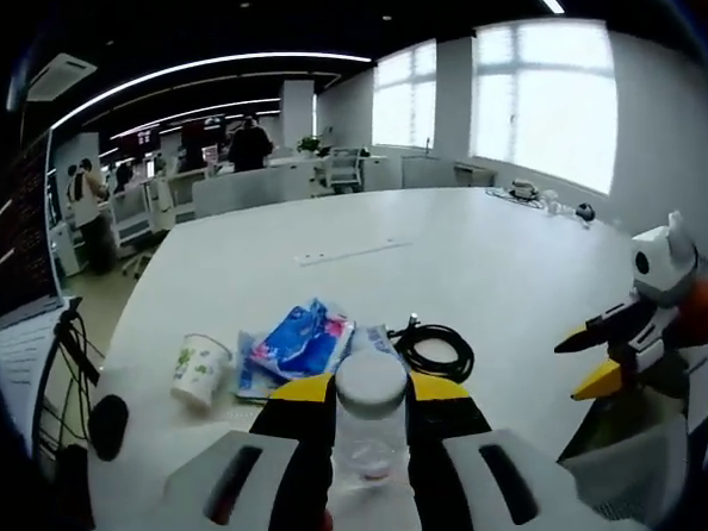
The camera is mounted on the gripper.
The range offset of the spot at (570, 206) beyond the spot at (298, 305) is 1.18 metres.
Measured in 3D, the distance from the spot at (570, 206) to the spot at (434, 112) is 2.14 metres.
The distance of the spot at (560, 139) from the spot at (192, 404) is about 2.79 metres.
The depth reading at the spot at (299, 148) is 3.46 metres.
